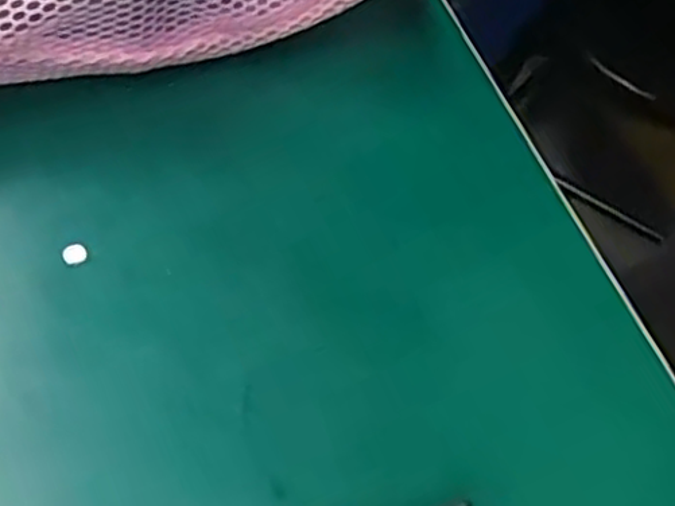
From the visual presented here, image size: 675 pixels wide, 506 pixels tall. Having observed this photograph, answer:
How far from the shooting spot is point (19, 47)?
27.8 centimetres

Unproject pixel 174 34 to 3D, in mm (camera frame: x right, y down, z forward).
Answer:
(-55, -73, 301)

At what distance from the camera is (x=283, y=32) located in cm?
31.9

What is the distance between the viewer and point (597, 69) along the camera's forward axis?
0.969m

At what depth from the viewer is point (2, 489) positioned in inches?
9.36

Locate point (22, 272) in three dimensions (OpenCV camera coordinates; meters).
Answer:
(-0.093, 0.006, 0.271)

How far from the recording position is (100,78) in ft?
1.028

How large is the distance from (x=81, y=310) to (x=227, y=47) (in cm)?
10.7

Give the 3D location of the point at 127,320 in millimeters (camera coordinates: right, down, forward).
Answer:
(-61, 19, 267)

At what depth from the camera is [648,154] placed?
0.977m

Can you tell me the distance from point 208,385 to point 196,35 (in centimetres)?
11.9

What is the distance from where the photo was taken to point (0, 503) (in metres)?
0.236

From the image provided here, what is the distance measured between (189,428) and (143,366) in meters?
0.022

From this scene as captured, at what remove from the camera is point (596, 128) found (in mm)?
980

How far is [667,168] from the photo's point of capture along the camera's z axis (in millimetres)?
977
